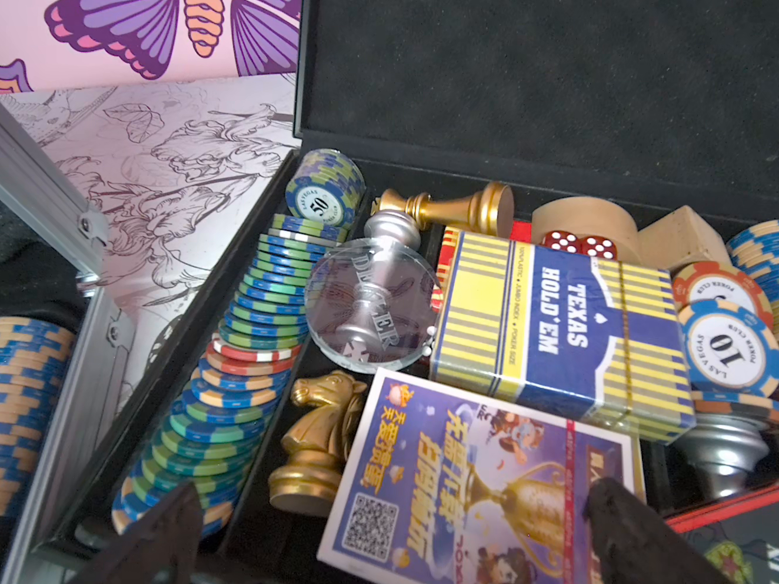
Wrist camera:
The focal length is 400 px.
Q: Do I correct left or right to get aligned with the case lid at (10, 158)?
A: The answer is left.
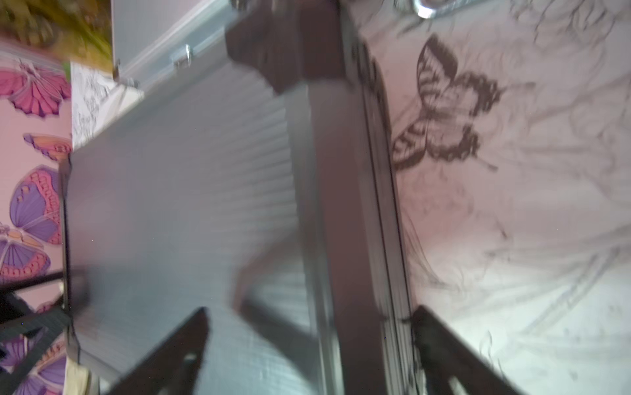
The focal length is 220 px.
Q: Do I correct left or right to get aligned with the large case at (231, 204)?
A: The answer is left.
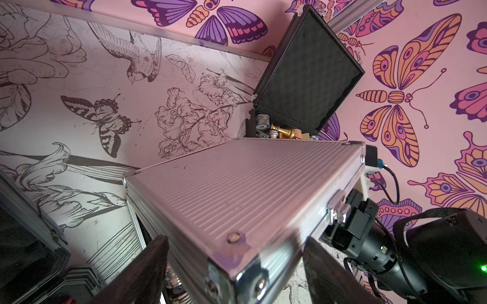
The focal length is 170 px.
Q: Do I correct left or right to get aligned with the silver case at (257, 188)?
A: The answer is right.
